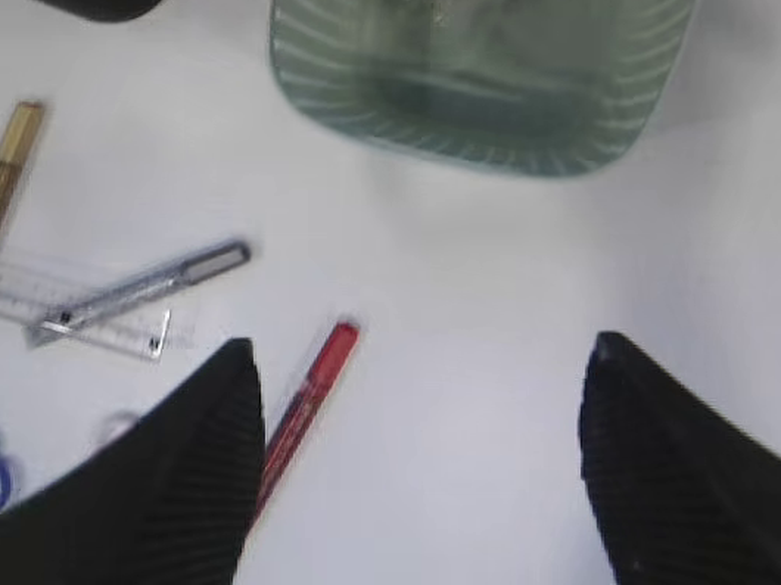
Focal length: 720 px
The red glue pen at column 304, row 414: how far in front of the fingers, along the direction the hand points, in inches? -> 7.4
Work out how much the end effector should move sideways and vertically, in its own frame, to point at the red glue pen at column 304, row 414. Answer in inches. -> 2.1 to the left and 6.8 down
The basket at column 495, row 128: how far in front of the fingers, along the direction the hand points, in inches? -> 9.3
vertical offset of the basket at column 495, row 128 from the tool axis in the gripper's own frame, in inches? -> 1.6 down
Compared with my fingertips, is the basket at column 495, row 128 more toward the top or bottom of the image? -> top
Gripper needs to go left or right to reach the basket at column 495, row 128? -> right
